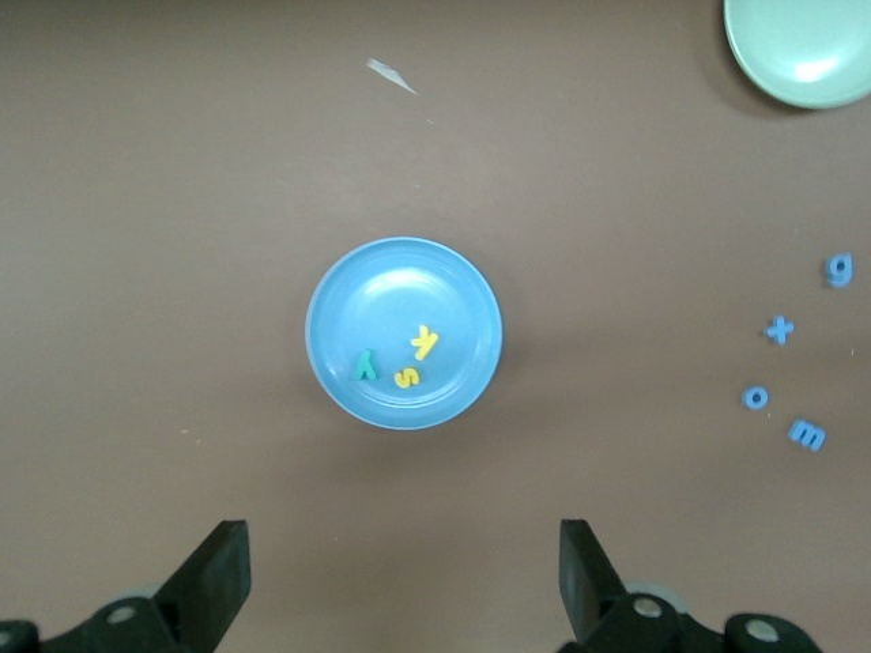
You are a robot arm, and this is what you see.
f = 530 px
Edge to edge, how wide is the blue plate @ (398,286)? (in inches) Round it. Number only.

8

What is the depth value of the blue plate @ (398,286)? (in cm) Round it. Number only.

55

